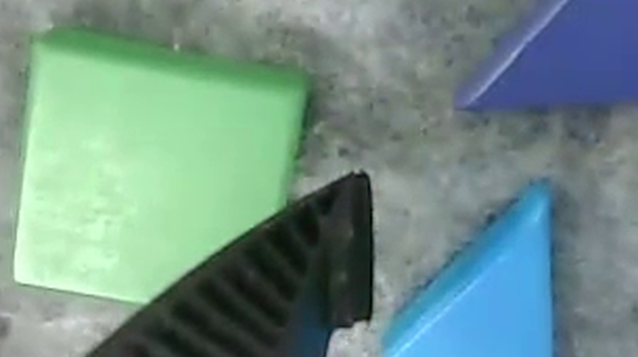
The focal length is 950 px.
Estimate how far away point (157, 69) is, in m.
0.125
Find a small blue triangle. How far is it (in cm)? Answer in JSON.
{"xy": [488, 328], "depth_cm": 13.4}
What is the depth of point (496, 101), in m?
0.123
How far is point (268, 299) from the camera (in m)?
0.101
